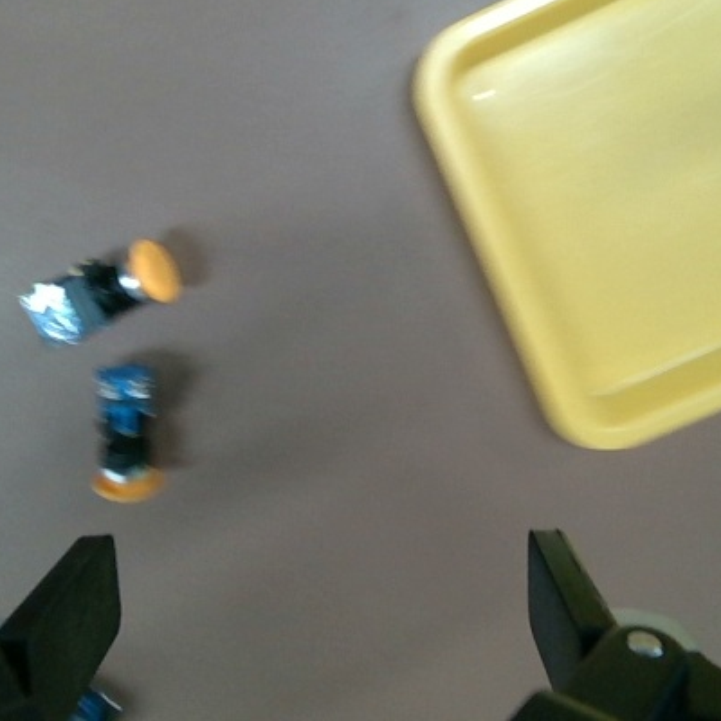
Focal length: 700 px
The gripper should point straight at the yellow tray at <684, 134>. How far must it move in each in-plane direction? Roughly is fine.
Right by 196mm, up by 122mm
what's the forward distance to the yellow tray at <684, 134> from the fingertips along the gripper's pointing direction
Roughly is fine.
254mm
